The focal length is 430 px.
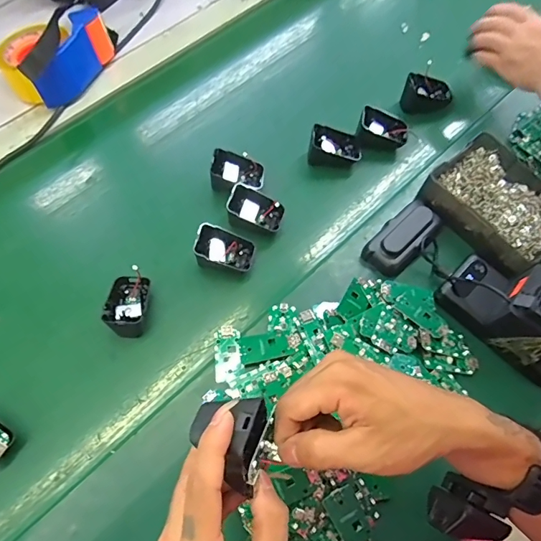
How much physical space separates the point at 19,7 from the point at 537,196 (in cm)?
84.4

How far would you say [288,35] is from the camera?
73.3 cm

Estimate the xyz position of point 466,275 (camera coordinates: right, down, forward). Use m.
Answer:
(0.227, 0.009, 0.514)

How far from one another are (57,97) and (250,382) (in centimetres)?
47.8

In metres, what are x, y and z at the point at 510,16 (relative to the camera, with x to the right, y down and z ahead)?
(0.302, -0.318, 0.600)

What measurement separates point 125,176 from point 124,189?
0.019 meters

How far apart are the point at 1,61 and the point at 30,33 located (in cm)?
6.9

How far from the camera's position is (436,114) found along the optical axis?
65.9 cm

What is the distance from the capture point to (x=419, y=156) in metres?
0.630

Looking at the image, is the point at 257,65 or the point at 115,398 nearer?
the point at 115,398

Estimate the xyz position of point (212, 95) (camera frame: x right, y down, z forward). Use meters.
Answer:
(-0.088, -0.255, 0.662)

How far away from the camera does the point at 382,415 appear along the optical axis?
0.248m

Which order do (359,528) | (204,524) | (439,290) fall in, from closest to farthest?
(204,524) → (359,528) → (439,290)

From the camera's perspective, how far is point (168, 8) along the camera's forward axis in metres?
0.760

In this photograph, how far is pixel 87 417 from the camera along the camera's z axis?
1.423ft

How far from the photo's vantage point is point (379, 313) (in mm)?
480

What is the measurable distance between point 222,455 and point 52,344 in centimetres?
33.2

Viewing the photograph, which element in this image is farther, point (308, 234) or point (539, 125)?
point (539, 125)

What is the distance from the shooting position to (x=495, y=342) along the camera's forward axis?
1.590ft

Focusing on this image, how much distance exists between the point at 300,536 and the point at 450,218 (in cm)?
40.9

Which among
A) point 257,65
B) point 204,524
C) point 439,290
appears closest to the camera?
point 204,524

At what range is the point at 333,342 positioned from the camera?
1.467ft

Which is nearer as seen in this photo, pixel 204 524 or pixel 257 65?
pixel 204 524
